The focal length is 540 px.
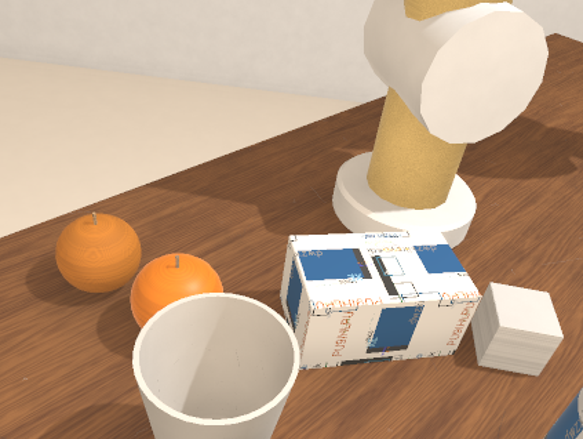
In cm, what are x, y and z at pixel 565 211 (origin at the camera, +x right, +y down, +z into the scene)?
(31.4, -0.8, 61.7)

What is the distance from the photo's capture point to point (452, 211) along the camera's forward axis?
1.722 feet

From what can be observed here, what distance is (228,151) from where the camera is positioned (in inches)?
82.05

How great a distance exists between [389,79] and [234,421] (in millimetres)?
331

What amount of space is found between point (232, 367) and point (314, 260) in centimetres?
10.3

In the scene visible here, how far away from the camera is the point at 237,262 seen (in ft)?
1.579

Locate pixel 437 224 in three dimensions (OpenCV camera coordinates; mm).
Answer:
(137, 5, 505)

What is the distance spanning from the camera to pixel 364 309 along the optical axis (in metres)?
0.368

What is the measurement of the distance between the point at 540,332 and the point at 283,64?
224.2 centimetres

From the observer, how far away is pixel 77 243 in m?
0.398

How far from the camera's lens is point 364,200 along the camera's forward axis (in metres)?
0.521

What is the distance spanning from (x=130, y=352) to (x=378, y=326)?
0.592ft

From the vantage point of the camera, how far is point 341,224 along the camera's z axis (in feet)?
1.790

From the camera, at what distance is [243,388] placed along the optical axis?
33.6 cm

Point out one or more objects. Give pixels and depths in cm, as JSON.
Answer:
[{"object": "cube", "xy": [516, 329], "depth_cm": 39.1}, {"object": "cup", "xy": [214, 380], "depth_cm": 33.8}, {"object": "box", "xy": [375, 297], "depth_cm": 37.1}]
